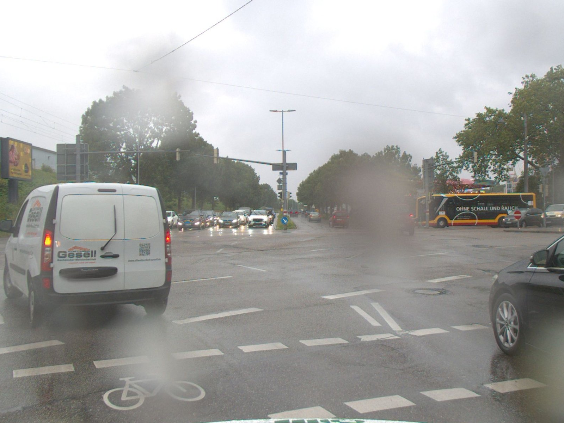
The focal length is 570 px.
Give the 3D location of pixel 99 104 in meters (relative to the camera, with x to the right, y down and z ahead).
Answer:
(-18.36, -10.32, 57.55)

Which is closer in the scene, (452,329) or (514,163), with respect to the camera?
(452,329)

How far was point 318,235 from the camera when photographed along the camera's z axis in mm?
24886

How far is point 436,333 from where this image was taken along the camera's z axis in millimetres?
6954

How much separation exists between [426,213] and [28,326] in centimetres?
4718

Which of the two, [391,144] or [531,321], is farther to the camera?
[391,144]

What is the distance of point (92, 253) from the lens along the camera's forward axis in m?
6.79

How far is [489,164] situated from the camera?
64.9 meters

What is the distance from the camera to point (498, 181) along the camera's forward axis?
6385 centimetres

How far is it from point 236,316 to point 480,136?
6122 centimetres

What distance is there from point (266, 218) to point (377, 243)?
3541cm

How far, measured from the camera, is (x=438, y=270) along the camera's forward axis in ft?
43.7

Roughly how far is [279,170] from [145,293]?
41.6m

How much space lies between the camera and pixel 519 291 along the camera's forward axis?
19.3 ft

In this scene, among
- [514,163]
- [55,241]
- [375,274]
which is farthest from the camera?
[514,163]

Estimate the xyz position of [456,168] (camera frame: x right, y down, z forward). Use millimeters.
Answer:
(20072, -4734, 65068)

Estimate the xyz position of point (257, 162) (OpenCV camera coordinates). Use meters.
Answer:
(-2.01, -3.85, 46.90)

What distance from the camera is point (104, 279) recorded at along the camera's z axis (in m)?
6.84

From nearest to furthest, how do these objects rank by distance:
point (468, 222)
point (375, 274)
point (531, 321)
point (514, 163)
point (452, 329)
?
point (531, 321) < point (452, 329) < point (375, 274) < point (468, 222) < point (514, 163)

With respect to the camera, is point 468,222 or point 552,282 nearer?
point 552,282

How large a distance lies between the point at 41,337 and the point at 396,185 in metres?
69.6

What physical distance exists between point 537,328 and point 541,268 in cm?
56

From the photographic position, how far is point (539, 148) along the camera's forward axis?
2531 inches
